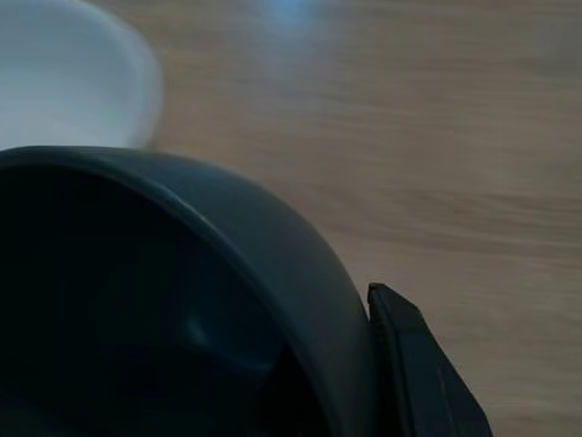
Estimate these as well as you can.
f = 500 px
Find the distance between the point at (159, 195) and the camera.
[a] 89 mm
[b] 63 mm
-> b
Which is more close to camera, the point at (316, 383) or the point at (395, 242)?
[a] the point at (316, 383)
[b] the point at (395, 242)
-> a
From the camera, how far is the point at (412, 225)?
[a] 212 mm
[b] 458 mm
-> a
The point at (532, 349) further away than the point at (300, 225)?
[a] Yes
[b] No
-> a
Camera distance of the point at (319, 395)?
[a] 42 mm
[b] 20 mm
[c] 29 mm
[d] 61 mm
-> d
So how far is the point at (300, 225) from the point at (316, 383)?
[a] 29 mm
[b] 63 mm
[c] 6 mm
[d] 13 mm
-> a
